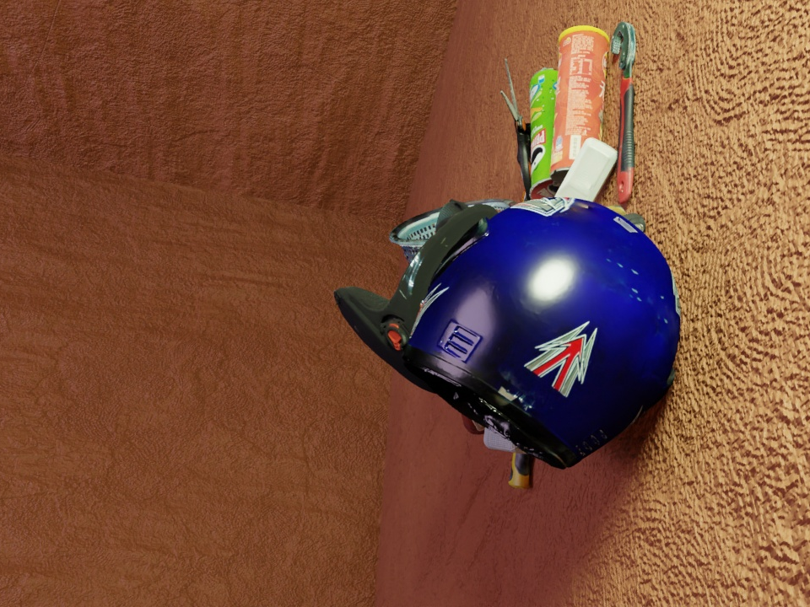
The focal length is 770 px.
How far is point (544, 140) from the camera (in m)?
1.152
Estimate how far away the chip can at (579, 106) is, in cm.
107.0
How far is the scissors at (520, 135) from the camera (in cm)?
119.8
